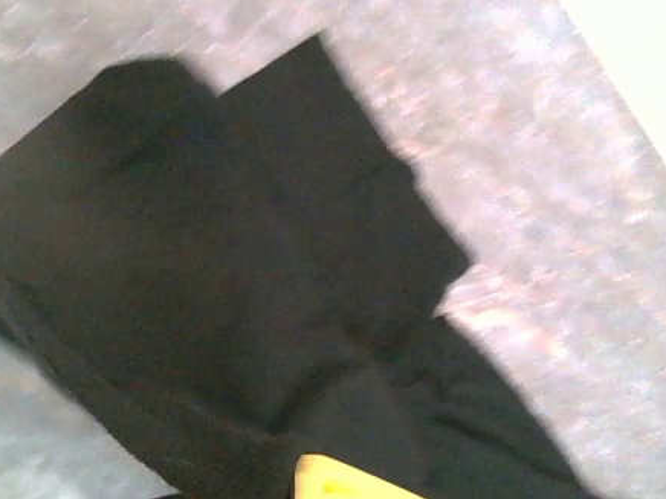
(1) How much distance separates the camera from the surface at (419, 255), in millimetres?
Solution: 431 mm
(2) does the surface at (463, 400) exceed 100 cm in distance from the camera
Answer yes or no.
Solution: No
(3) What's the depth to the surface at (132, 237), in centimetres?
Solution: 31.6 cm
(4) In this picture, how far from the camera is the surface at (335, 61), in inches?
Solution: 16.6 in
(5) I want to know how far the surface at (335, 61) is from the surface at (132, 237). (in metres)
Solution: 0.196 m
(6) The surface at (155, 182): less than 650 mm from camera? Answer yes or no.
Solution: Yes
